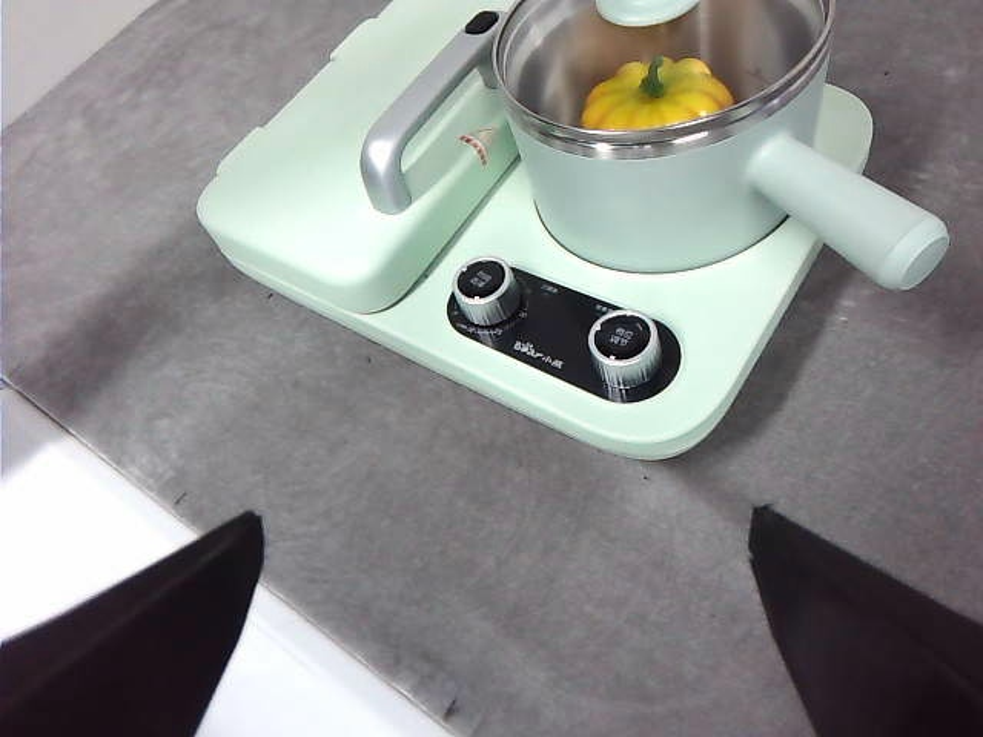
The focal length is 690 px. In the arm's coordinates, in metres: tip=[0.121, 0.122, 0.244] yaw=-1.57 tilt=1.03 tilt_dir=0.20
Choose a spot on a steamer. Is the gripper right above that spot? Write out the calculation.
Steamer: at (659, 208)
Spot straight below the gripper: (666, 734)
Gap right in the image ≈ 0.035 m
Gap up in the image ≈ 0.202 m
Image right, in the arm's axes = (cos(yaw), sin(yaw)) = (cos(-1.57), sin(-1.57)) = (0.001, -1.000)
Image up, in the arm's axes = (-sin(yaw), cos(yaw)) = (1.000, 0.001)
Move = gap right × image right + gap up × image up = 0.035 × (0.001, -1.000) + 0.202 × (1.000, 0.001) = (0.202, -0.035) m
Goal = tip + move = (0.121, 0.122) + (0.202, -0.035) = (0.323, 0.087) m
Length of the move = √(0.202² + (-0.035)²) = 0.205 m
Lined up (within 0.02 m)? 0.205 ≥ 0.02, so no
